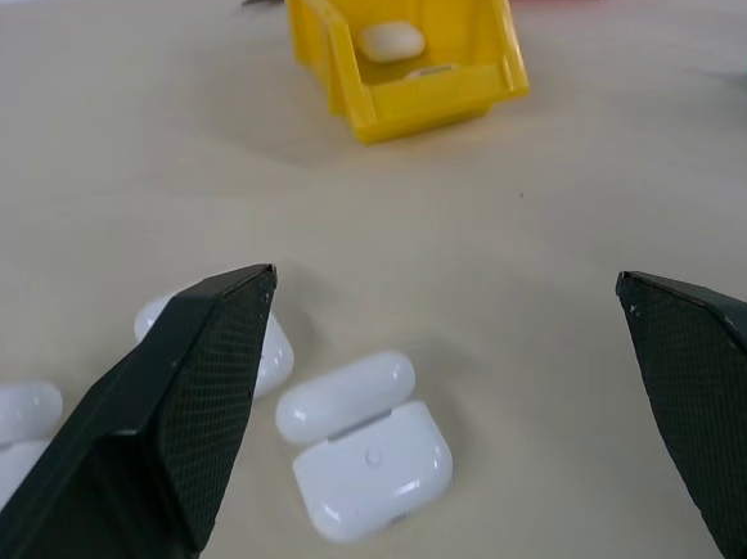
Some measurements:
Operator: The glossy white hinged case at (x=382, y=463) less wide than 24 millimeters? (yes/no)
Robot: no
